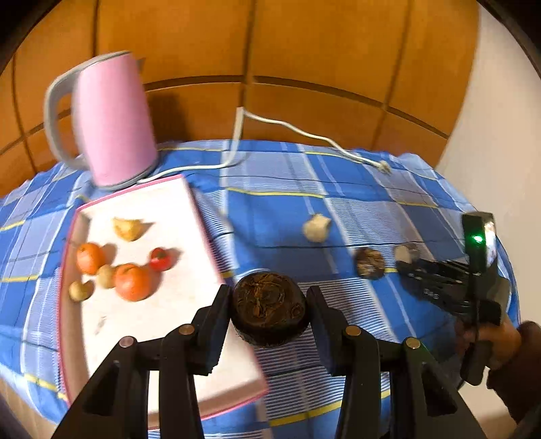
**Say whether the yellowish fruit seen at (127, 229) is located less than 0.1 m from the camera that shot this.
A: No
B: Yes**
A

**Say whether the small red fruit seen at (159, 259) is located less than 0.08 m from the camera that shot this.
A: No
B: Yes**
A

**Say whether the pink electric kettle seen at (112, 121) is located less than 0.09 m from the camera that shot this.
A: No
B: Yes**
A

**Say whether the spot at (329, 141) is located less than 0.65 m from the camera that shot this.
A: No
B: Yes**
B

**Say whether the spot at (163, 128) is located less than 0.8 m from the camera that shot this.
A: No
B: Yes**
B

**Say whether the spot at (416, 234) is located less than 0.19 m from the camera that shot this.
A: Yes
B: No**
B

**What's the camera's distance to the spot at (99, 261)?
A: 0.179 m
B: 0.077 m
C: 0.117 m**
A

**dist the pink electric kettle seen at (112, 121) to the small red fruit seen at (159, 259)?
A: 0.238 m
B: 0.129 m
C: 0.439 m**
A

